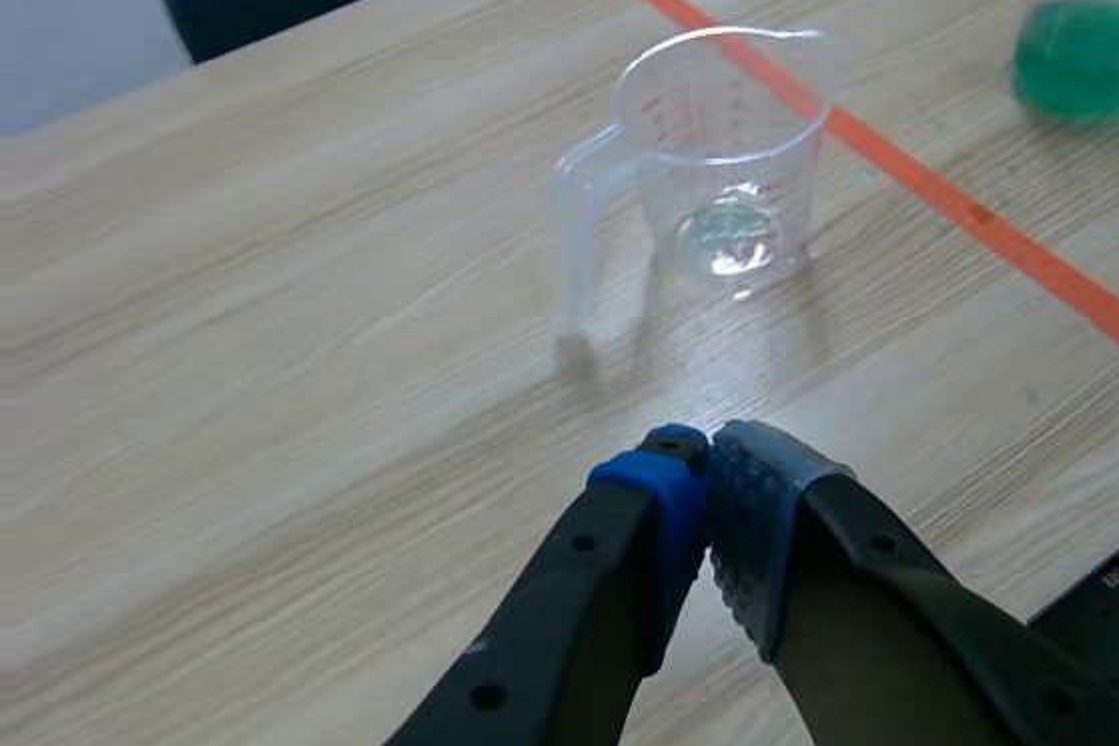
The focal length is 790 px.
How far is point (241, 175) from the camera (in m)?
0.47
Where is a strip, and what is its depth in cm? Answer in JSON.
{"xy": [1115, 317], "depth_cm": 34.8}
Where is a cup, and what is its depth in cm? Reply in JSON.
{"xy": [718, 111], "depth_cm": 37.7}
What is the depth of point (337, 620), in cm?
30.3
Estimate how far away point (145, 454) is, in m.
0.36
